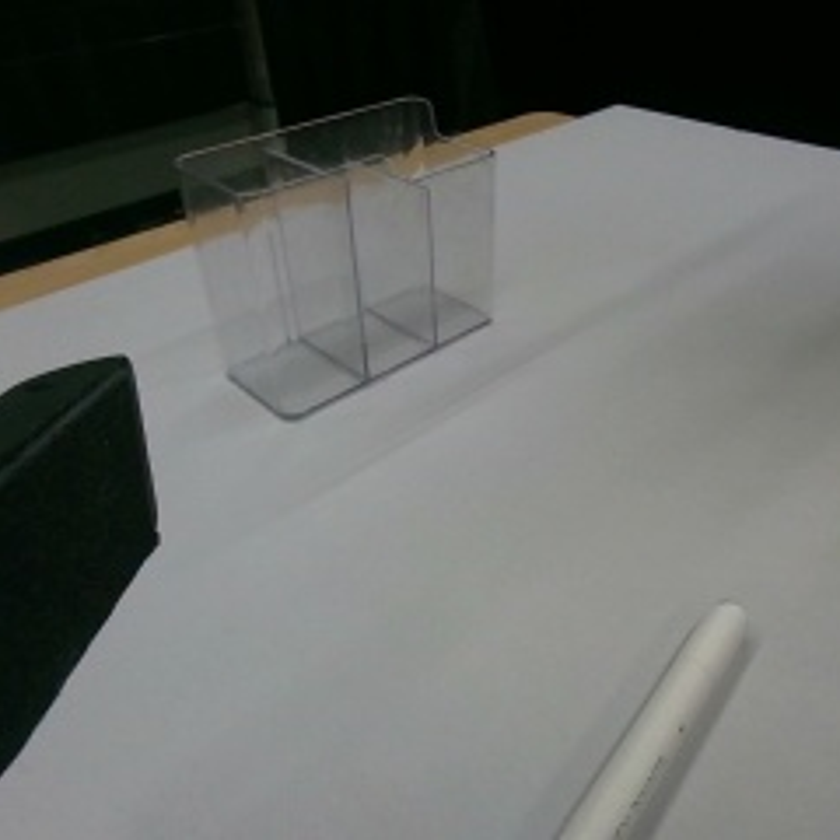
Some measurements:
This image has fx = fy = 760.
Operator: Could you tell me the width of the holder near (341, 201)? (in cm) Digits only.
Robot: 13.0
